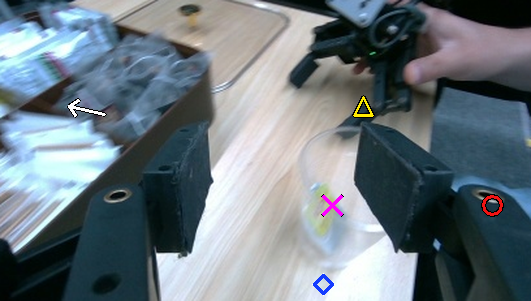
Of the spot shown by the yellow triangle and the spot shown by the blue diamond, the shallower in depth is the spot shown by the blue diamond.
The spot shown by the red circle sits 6.6 centimetres from the camera.
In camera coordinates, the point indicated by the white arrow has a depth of 25.6 centimetres.
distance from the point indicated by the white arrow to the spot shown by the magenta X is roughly 24.9 centimetres
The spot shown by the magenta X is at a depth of 15.3 centimetres.
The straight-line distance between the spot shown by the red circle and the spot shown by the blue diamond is 16.5 centimetres.
